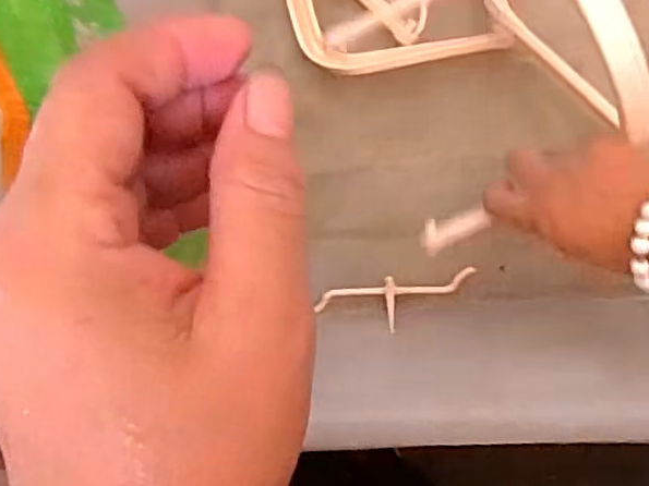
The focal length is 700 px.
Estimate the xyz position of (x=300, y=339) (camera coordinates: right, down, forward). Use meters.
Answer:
(-0.005, 0.020, 0.145)

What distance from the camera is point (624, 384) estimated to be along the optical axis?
17.54 inches

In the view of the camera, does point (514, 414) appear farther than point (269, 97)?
Yes

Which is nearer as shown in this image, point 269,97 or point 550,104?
point 269,97

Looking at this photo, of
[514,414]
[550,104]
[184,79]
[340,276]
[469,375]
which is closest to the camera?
[184,79]

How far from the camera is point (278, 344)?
142mm

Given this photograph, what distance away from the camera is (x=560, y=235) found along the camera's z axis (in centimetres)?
43.5

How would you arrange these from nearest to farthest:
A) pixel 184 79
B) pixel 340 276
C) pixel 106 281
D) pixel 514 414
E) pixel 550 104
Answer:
1. pixel 106 281
2. pixel 184 79
3. pixel 514 414
4. pixel 550 104
5. pixel 340 276

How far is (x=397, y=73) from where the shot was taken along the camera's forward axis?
2.007 ft

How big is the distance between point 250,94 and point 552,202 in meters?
0.316

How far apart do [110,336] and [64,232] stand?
2.1cm

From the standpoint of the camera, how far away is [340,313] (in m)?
0.608

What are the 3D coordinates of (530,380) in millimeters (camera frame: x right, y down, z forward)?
(135, 90, 458)

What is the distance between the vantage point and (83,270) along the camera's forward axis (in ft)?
0.432

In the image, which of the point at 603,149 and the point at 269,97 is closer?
the point at 269,97

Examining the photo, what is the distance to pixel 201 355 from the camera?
0.445ft

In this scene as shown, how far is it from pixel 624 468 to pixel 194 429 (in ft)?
1.975

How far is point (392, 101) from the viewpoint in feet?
2.050

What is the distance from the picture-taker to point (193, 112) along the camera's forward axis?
0.176 meters

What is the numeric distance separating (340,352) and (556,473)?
283 millimetres

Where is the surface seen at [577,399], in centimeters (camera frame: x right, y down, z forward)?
(15.7, 9.7, 43.5)

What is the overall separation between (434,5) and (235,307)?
0.499 meters

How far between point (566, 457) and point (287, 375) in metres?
0.571
